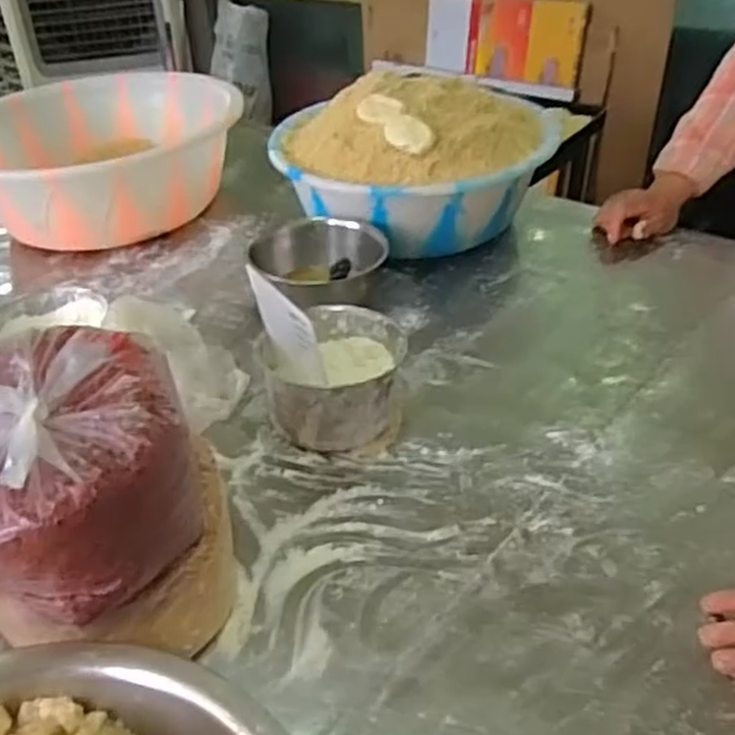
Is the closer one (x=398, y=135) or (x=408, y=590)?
(x=408, y=590)

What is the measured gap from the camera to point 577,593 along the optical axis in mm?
629

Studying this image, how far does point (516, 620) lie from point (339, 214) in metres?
0.610

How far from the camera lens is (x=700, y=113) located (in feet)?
3.788

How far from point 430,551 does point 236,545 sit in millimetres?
176

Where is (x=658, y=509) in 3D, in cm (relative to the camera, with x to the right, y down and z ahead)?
(26.4, 13.2, 70.2)

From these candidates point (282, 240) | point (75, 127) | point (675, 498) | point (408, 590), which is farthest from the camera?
point (75, 127)

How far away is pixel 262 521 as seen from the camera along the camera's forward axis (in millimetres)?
689

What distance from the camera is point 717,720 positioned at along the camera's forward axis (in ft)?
1.751

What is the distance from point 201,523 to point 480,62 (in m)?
2.461

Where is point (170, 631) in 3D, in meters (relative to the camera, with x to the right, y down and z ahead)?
(-0.153, 0.204, 0.553)

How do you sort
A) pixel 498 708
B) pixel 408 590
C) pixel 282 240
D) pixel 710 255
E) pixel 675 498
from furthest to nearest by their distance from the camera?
pixel 710 255
pixel 282 240
pixel 675 498
pixel 408 590
pixel 498 708

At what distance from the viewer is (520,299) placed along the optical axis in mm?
1004

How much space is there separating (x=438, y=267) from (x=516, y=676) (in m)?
0.641

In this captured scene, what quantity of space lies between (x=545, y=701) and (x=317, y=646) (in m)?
0.176

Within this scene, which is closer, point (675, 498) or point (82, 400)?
point (82, 400)

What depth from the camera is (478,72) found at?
2695 millimetres

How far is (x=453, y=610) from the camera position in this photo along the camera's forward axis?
613 mm

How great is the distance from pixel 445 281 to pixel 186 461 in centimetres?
59.2

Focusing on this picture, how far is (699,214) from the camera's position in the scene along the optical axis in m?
2.220

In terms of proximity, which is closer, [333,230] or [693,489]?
[693,489]

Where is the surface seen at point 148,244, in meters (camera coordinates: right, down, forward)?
(-0.342, -0.190, 1.148)

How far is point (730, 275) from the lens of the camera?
1.022 metres
